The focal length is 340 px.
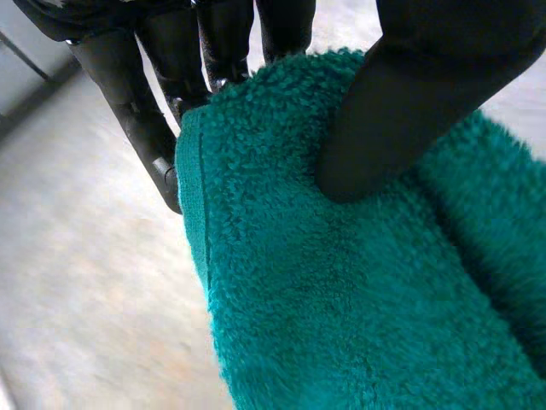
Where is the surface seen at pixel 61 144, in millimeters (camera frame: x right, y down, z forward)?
(-636, -189, 996)

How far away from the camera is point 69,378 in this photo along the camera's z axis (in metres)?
0.63

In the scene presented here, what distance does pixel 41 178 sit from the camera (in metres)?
0.95

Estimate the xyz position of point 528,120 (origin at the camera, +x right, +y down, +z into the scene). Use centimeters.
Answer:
(48.1, -16.4, 62.6)

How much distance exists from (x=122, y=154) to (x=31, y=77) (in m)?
0.49

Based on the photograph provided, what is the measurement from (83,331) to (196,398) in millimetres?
295

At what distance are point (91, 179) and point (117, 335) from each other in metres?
0.44

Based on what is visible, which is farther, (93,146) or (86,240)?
(93,146)

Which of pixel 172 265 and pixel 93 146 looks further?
pixel 93 146

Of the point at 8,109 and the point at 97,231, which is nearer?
the point at 97,231

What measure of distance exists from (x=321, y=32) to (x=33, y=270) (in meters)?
0.96

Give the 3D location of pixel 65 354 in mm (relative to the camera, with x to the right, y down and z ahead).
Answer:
(-417, 294, 663)

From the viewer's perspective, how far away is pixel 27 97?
1086 millimetres

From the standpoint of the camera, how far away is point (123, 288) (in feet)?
2.29

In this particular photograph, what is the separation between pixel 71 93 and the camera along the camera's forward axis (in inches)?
44.33

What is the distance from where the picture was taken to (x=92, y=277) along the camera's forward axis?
0.73 m

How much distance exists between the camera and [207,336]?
1.947 ft

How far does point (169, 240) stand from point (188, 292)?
13.4cm

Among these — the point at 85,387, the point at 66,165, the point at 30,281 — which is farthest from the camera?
the point at 66,165

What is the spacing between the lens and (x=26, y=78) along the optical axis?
1.06 meters

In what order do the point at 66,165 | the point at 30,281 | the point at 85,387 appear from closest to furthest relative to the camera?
1. the point at 85,387
2. the point at 30,281
3. the point at 66,165

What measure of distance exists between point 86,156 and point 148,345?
591mm

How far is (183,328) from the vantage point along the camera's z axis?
0.62m
